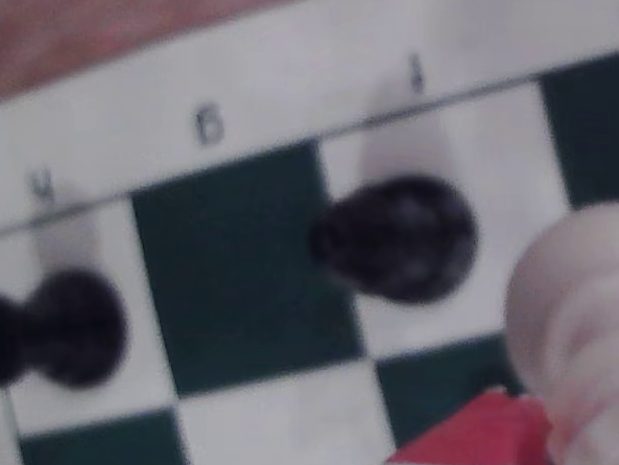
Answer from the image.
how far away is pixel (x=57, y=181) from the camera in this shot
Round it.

Approximately 0.24 meters

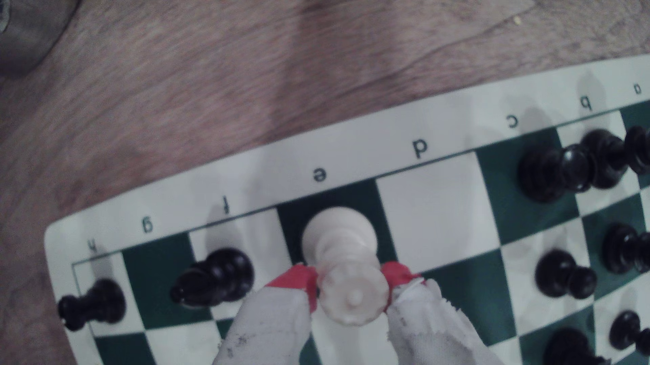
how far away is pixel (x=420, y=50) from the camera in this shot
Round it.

Approximately 0.15 meters

